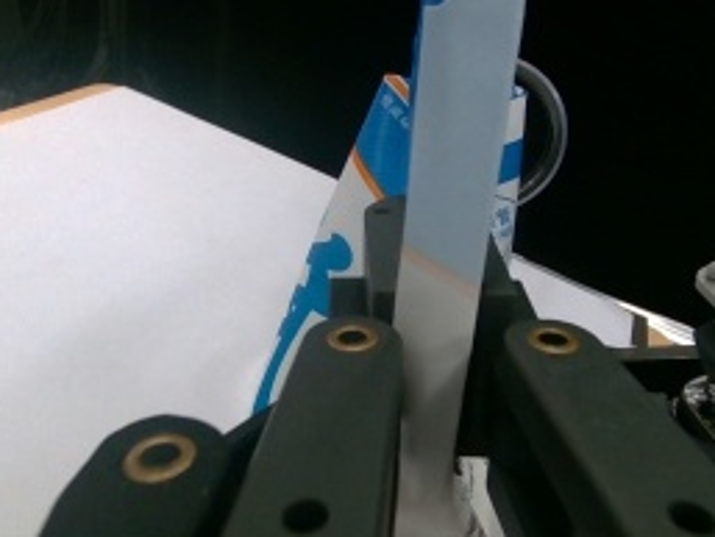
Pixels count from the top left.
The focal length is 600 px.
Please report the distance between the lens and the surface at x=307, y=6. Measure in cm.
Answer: Roughly 132.5 cm
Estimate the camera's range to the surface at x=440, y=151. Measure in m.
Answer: Roughly 0.075 m
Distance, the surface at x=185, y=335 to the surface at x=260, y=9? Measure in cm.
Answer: Roughly 120.5 cm
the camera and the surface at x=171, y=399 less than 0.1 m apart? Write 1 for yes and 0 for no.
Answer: 0
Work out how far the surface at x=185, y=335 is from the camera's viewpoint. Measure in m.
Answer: Roughly 0.347 m
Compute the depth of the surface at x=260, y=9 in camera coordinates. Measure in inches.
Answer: Roughly 53.8 in
